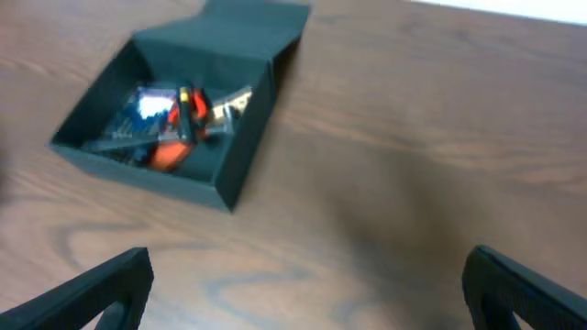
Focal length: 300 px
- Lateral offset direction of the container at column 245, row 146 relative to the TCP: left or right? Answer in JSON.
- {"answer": "left"}
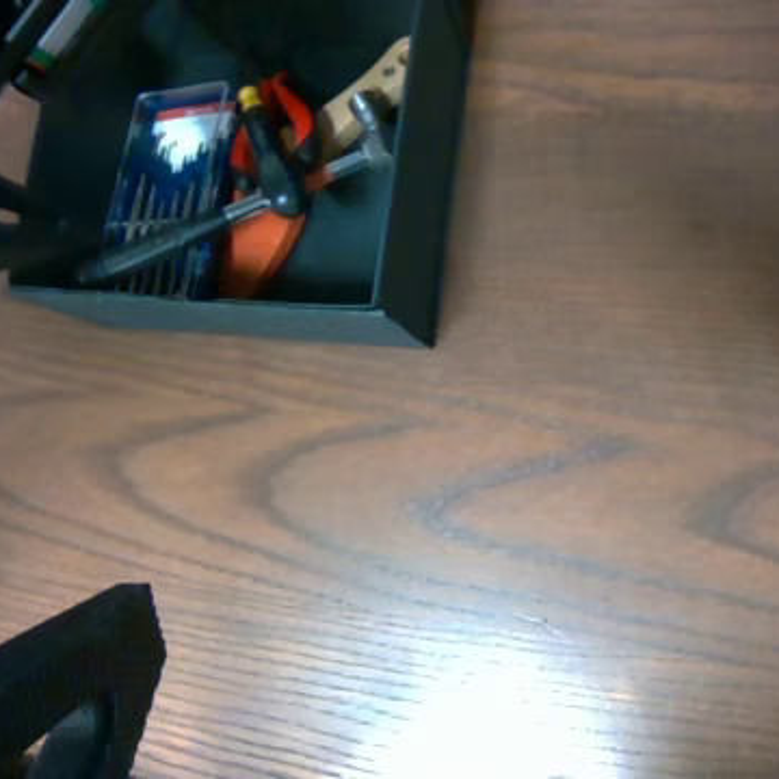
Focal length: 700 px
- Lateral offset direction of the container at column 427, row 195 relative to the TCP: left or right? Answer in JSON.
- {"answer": "left"}
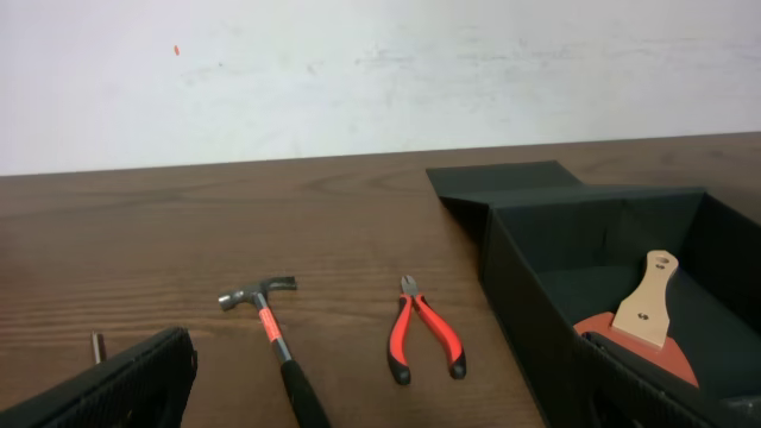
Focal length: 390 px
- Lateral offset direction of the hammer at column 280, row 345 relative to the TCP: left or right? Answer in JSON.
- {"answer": "left"}
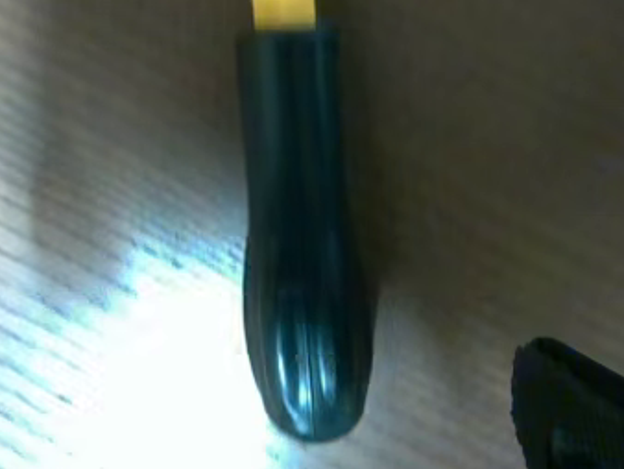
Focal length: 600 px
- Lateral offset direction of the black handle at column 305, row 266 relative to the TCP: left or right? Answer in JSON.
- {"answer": "right"}
